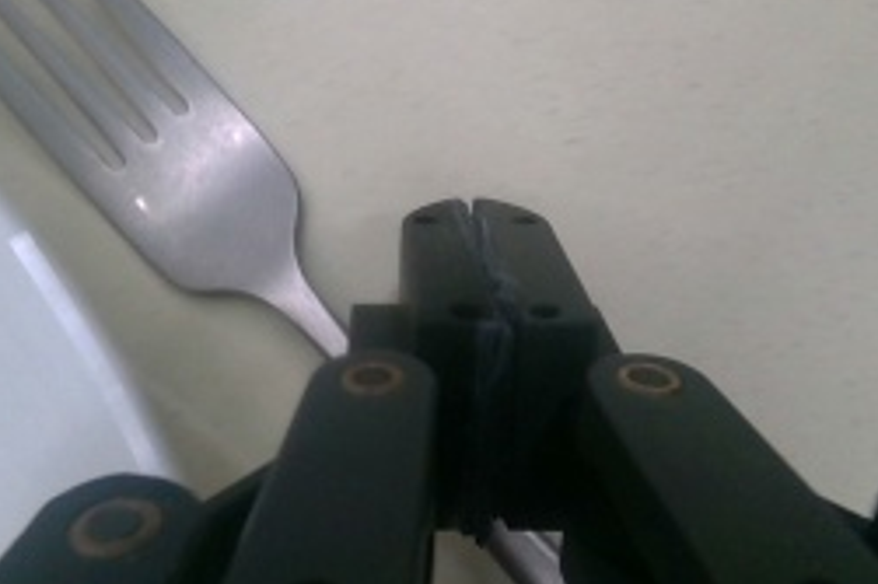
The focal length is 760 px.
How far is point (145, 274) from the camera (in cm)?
10.6
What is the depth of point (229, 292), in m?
0.11
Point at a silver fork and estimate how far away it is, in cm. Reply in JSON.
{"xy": [155, 145], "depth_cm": 10.6}
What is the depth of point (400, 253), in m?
0.11
